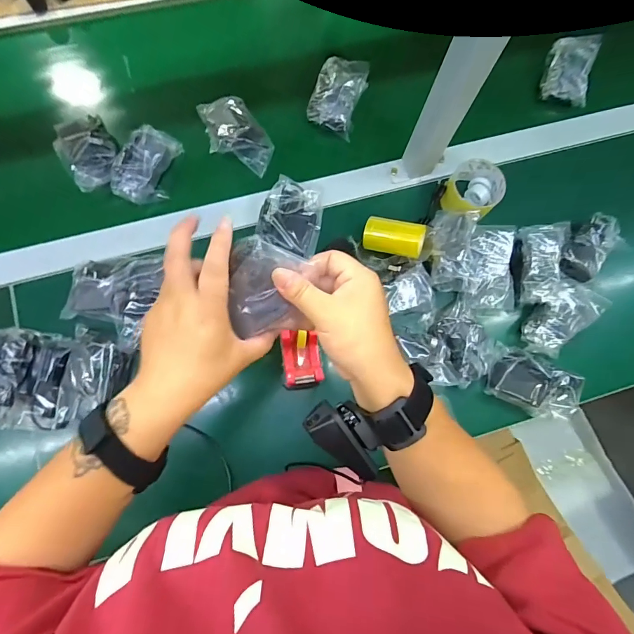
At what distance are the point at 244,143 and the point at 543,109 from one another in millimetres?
529

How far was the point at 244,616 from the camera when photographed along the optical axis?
197 mm

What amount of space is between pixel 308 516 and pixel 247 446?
1.411 ft

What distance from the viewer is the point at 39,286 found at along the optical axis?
1.999 feet

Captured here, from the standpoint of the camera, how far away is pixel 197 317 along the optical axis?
289mm

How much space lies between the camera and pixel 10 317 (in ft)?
1.94

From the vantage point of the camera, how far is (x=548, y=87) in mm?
690

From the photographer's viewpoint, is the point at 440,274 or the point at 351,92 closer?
the point at 440,274

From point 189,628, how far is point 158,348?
0.564ft

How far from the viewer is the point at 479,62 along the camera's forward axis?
457mm

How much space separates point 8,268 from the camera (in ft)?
1.97

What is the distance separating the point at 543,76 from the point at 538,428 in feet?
2.53

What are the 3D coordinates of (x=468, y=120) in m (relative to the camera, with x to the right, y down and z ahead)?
(0.267, -0.346, 0.702)

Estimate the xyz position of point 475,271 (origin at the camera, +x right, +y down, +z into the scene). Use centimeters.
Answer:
(22.8, -6.5, 57.3)

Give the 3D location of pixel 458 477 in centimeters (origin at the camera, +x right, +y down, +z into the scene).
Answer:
(11.5, 13.0, 32.2)

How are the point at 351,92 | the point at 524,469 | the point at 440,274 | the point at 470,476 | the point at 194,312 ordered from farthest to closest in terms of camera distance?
the point at 524,469 → the point at 351,92 → the point at 440,274 → the point at 470,476 → the point at 194,312

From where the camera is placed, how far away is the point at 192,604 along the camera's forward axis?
206 millimetres

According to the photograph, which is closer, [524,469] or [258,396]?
[258,396]

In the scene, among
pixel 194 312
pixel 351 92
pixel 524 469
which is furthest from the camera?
pixel 524 469

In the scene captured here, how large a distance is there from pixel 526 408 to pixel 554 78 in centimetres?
56.6

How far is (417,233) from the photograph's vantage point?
56.9 centimetres

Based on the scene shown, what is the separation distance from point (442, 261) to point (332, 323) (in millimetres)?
349

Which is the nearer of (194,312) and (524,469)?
(194,312)
